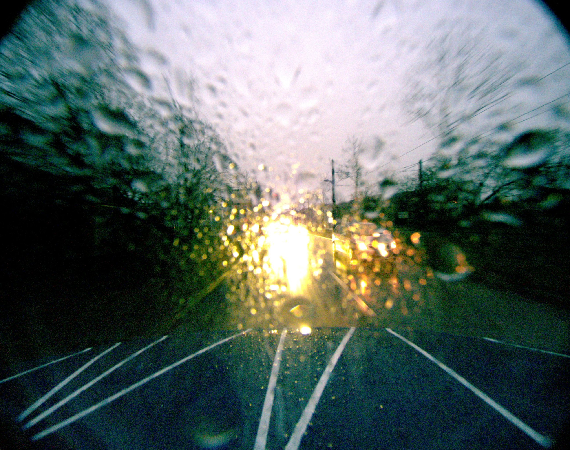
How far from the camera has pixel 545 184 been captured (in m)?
20.2

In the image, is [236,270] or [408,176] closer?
[236,270]

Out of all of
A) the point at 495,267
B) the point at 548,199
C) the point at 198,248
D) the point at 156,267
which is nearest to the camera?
the point at 156,267

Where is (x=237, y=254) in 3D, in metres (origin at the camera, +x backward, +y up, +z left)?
(-10.36, -1.42, 2.51)

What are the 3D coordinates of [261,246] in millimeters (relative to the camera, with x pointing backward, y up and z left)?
(-16391, -1574, 2002)

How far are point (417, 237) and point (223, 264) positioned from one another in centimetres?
2036

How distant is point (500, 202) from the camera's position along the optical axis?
28206 millimetres

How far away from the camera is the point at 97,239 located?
5.41 m

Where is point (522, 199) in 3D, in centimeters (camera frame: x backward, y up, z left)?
(-2564, 351, -3031)

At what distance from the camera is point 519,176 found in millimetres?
21405

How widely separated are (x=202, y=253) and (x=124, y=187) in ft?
13.7

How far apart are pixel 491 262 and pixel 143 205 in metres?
21.7

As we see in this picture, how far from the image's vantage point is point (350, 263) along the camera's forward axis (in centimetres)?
827

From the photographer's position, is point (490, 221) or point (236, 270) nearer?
point (236, 270)

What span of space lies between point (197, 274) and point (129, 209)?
5.51m

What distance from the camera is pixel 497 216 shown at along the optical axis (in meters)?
26.2

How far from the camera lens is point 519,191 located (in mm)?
25848

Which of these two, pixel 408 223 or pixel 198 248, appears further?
pixel 408 223

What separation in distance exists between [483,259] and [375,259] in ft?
14.2

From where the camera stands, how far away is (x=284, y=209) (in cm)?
1668

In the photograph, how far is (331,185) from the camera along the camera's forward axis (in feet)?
87.5

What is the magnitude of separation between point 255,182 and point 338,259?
31.8 m

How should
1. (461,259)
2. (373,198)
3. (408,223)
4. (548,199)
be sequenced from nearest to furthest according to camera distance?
1. (461,259)
2. (548,199)
3. (373,198)
4. (408,223)
